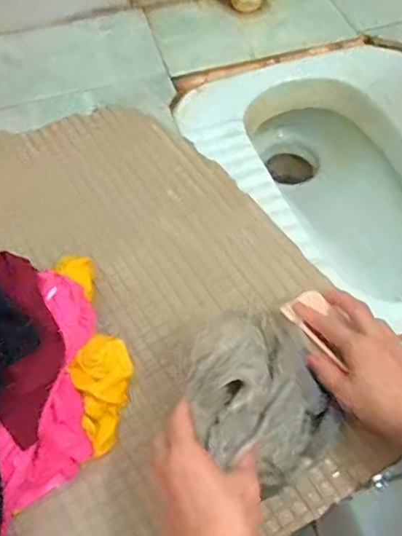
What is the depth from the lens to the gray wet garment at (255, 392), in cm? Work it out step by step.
Opposite edges: (206, 325), (311, 464)
Real size across the view ~ 14.7 cm
Size in the image = sqrt((311 - 206)**2 + (464 - 325)**2) = 174 px
Focal length ~ 570 px
Depth = focal length * real size / size in the image = 570 * 14.7 / 174 = 48.2 cm
